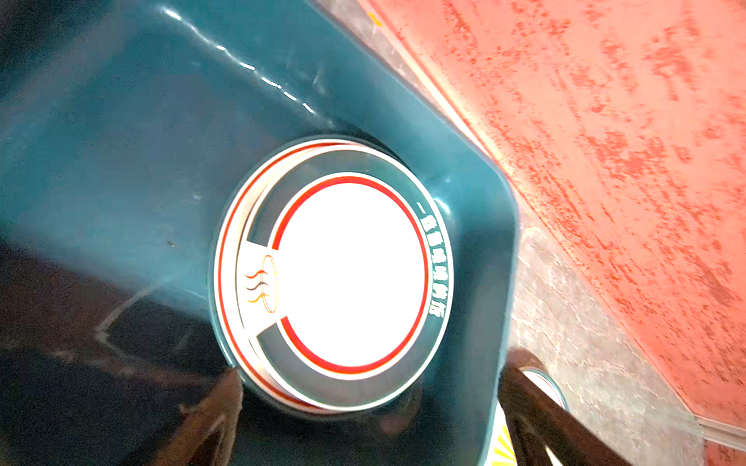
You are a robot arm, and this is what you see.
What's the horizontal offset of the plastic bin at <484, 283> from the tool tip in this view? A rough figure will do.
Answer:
The side-to-side move that centers the gripper on the plastic bin at <484, 283> is 11cm to the right.
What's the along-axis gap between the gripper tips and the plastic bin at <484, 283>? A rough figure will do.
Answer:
Along where the gripper points, the separation between its tips and the plastic bin at <484, 283> is 13cm.
